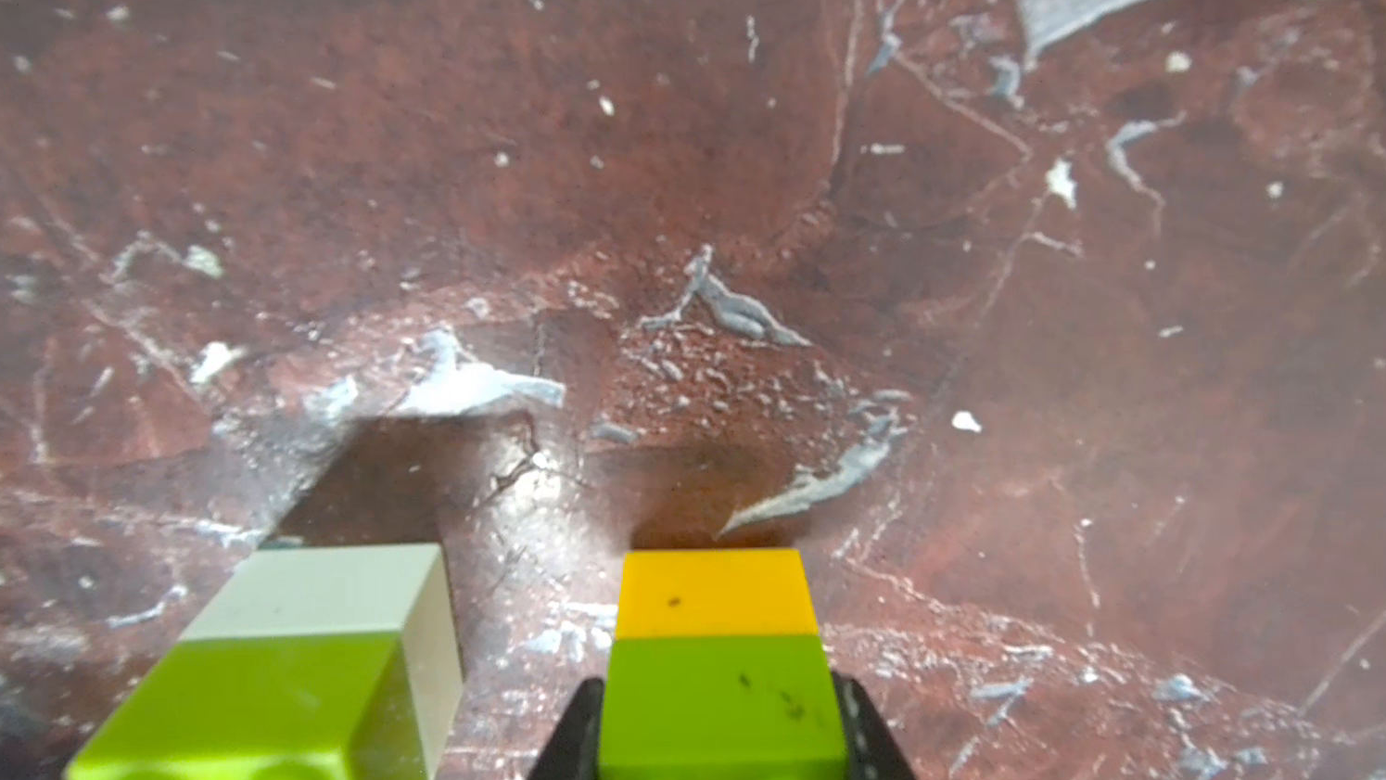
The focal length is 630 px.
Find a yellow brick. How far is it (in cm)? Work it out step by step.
Location: (684, 591)
Edge pixels: (620, 595), (807, 591)
Size in the image = sqrt((807 - 620)^2 + (595 - 591)^2) = 187 px
Real size ≈ 3.1 cm
Depth = focal length * real size / size in the image = 630 * 3.1 / 187 = 10.4 cm
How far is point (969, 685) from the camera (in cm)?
13.4
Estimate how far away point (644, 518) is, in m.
0.11
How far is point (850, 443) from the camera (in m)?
0.11
